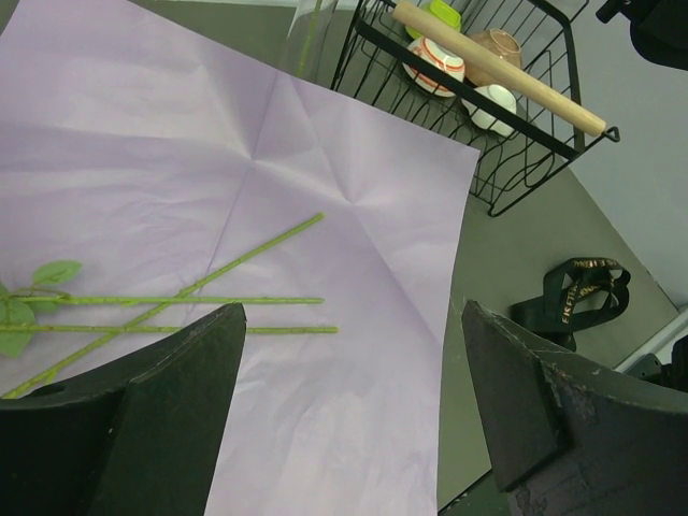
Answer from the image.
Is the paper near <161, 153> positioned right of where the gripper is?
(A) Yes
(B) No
(B) No
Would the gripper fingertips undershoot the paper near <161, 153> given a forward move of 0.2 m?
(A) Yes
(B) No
(A) Yes
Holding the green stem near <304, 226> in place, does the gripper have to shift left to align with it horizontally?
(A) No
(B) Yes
(B) Yes
